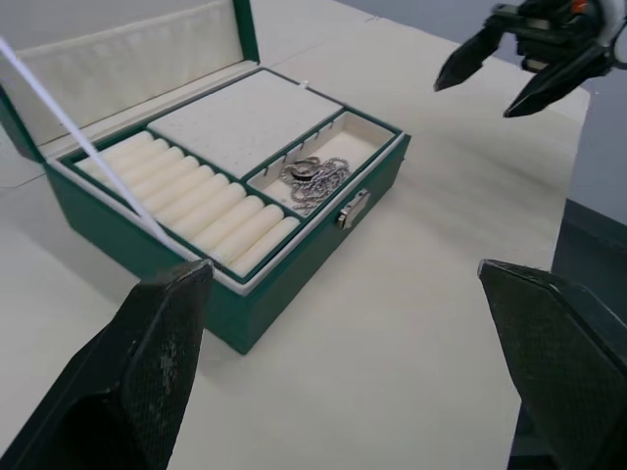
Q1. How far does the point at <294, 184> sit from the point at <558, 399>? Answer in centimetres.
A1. 23.5 cm

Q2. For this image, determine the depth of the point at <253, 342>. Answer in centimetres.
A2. 23.9 cm

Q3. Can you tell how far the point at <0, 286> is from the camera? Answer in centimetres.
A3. 24.9 cm

